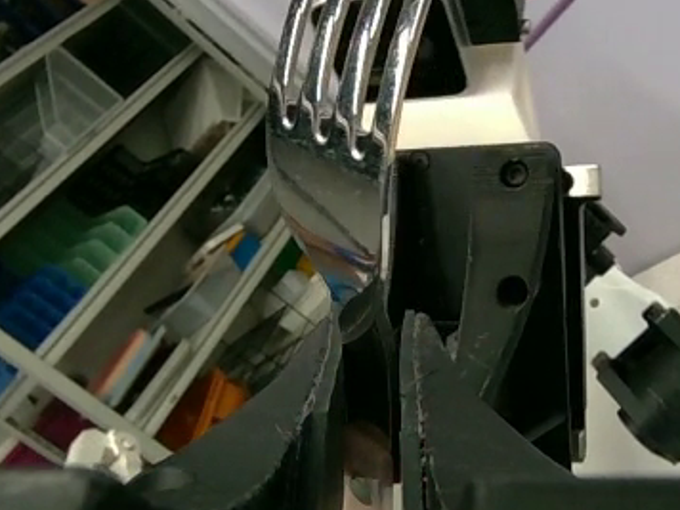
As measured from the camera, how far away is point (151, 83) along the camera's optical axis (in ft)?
7.174

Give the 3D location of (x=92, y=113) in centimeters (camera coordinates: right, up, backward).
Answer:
(-70.6, 40.7, -221.8)

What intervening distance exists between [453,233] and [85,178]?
208.6 cm

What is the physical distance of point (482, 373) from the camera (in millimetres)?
186

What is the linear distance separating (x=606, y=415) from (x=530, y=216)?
1.801 feet

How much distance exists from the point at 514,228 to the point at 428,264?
0.036m

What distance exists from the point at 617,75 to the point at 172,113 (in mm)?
1855

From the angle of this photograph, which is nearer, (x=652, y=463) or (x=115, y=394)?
(x=652, y=463)

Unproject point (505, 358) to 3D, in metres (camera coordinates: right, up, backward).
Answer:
(0.042, -0.026, -0.189)

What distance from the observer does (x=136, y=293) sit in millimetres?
2068

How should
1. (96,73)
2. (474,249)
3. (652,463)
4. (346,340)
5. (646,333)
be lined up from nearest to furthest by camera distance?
(346,340) → (474,249) → (646,333) → (652,463) → (96,73)

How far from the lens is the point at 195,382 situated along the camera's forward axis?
2.028 meters

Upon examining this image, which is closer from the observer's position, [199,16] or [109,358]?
[199,16]

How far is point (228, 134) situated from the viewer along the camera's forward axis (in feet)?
7.427

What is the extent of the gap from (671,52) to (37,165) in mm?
1855

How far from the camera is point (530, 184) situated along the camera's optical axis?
20.4 centimetres

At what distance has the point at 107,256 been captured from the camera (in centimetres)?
206.8

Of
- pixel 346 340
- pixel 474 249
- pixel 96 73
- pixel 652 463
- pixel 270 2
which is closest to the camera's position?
pixel 346 340

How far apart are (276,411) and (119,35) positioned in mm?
2486

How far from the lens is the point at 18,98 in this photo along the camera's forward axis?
85.29 inches

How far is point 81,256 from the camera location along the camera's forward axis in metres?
2.042

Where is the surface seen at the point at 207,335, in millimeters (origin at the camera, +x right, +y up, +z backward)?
(-341, -207, -2008)
